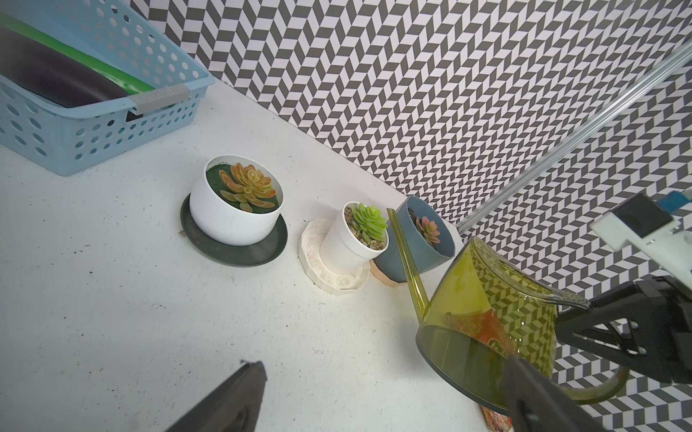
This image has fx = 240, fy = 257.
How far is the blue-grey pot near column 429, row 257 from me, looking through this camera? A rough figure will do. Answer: 441 mm
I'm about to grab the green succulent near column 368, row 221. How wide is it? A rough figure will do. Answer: 53 mm
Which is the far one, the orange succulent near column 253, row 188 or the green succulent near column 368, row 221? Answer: The green succulent
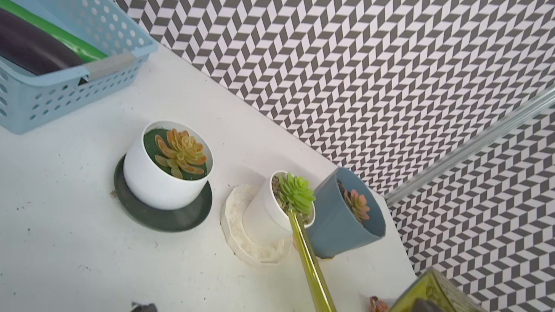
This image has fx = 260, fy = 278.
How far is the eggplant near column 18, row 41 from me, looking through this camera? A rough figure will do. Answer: 305 mm
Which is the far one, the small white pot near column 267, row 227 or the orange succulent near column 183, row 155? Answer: The small white pot
